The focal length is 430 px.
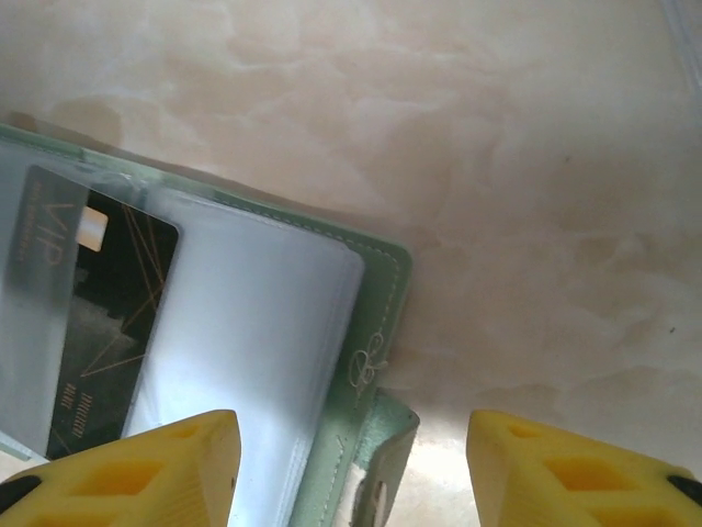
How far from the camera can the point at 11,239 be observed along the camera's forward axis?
0.127 meters

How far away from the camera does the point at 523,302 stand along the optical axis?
0.363 feet

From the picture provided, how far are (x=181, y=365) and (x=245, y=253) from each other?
0.037 meters

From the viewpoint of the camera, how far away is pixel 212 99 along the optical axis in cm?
12.1

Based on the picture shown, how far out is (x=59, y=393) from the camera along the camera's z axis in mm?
130

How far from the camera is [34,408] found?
0.134m

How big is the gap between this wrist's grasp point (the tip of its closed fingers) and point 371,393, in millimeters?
28

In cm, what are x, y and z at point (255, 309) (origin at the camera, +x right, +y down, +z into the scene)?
(-2.6, 1.1, 11.8)

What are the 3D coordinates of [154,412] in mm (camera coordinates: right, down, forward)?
(-57, 42, 124)

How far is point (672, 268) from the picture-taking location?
103mm

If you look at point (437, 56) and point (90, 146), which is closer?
point (437, 56)

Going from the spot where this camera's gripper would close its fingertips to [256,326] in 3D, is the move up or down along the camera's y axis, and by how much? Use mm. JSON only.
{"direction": "up", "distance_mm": 19}

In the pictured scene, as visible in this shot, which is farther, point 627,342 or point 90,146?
point 90,146

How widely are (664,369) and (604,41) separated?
0.081 meters

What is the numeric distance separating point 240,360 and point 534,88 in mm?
104

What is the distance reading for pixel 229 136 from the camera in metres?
0.121

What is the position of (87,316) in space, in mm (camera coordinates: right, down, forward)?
(-77, 14, 124)

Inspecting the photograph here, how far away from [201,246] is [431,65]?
76 mm

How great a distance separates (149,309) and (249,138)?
0.180ft

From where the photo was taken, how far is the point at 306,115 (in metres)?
0.116

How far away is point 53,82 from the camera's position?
13.0cm

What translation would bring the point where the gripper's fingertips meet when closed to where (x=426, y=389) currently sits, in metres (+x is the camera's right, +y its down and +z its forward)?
(0.020, -0.002, 0.024)

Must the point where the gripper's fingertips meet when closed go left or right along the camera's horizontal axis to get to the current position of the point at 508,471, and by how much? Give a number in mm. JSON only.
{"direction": "right", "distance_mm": 25}

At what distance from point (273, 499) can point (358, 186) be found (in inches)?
3.69
